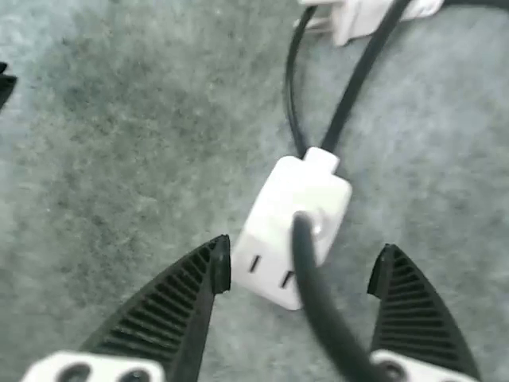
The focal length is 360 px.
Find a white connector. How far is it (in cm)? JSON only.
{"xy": [306, 186], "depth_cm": 12.4}
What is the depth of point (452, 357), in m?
0.078
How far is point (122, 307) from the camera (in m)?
0.090
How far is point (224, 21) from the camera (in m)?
0.146
